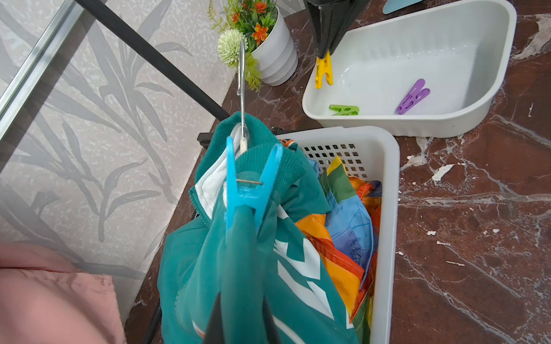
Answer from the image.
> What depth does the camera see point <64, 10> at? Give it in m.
Point <64, 10> sits about 0.422 m away.
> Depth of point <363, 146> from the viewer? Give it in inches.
11.8 in from the camera.
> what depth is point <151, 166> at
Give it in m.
0.616 m from the camera.
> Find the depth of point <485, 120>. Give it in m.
0.325 m, roughly.
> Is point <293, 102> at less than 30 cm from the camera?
No
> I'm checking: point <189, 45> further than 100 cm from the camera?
No
